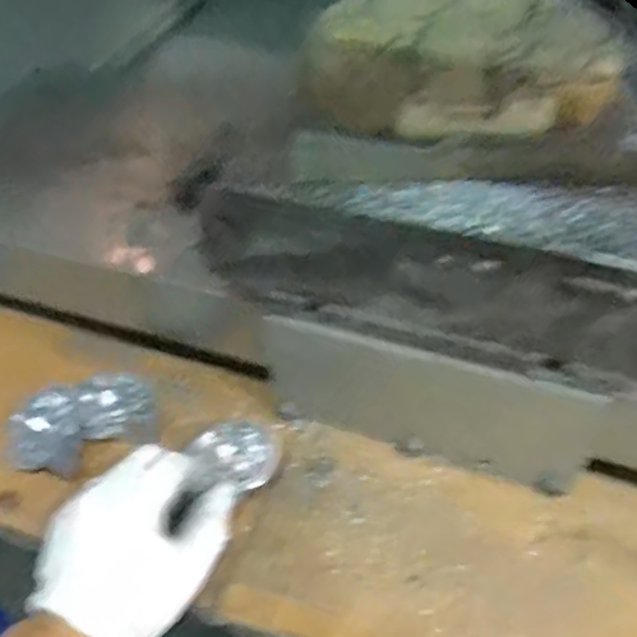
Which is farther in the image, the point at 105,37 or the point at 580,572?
the point at 105,37

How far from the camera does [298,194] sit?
0.392m

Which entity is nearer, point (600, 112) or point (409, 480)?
point (600, 112)

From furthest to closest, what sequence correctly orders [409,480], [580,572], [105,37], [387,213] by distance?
[105,37] → [409,480] → [580,572] → [387,213]

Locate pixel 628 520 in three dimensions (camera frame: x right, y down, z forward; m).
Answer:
(0.199, 0.130, 0.468)

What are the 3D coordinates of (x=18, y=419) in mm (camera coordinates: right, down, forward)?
(-213, 72, 504)

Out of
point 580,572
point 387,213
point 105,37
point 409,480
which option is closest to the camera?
point 387,213

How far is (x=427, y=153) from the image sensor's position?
0.389 m

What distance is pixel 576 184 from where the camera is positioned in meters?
0.386

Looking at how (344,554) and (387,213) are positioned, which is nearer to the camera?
(387,213)

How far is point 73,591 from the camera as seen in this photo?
39.7 centimetres

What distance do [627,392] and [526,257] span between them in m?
0.110

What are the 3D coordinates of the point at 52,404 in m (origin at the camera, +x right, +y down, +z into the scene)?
(-0.189, 0.061, 0.504)

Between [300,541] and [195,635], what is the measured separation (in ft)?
2.398

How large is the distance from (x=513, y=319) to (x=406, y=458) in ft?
0.497

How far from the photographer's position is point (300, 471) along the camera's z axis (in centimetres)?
48.8

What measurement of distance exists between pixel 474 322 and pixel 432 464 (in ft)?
0.437

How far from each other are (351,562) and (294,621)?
5.1 centimetres

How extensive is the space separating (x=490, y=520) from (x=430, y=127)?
248 millimetres

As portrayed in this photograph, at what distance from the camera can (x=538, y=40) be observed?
1.375ft

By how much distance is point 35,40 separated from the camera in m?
0.904

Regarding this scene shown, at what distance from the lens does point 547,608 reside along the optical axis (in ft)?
1.354

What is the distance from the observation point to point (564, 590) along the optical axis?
1.391 feet
